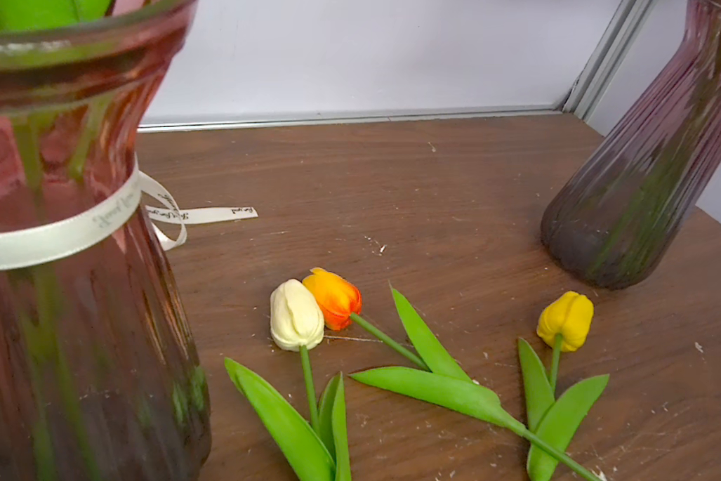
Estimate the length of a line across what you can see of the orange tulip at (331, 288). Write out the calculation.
Actual span ≈ 4.0 cm
Edge pixels: (321, 269), (350, 322)
Span in pixels = sqrt((350 - 321)^2 + (322 - 269)^2) = 60 px
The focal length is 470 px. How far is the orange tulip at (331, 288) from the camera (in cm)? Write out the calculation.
Depth = focal length * actual span / span in pixels = 470 * 4.0 / 60 = 31.3 cm
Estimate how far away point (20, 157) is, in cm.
9.6
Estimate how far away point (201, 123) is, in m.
0.491
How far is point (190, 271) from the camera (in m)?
0.348
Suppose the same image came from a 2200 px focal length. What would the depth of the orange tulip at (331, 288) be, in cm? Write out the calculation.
Depth = focal length * actual span / span in pixels = 2200 * 4.0 / 60 = 146.7 cm
